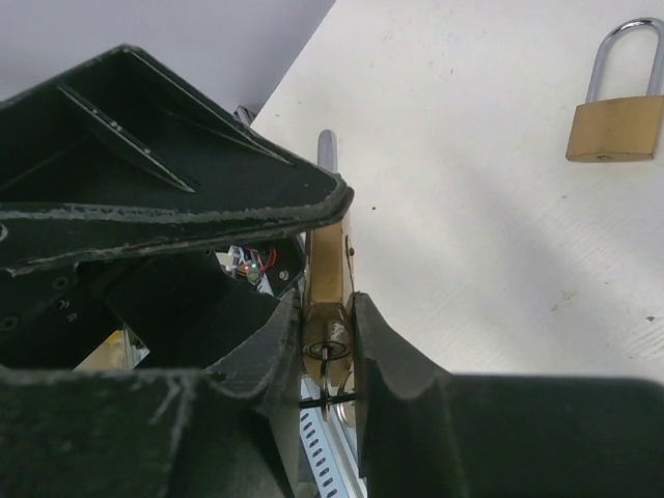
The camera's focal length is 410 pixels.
Which half of a non-mirrored copy of this photo contains the brass padlock located at (616, 130), left or right?
=> right
Would shoving the brass padlock located at (616, 130) rightward bring it closer to the middle of the picture?
=> no
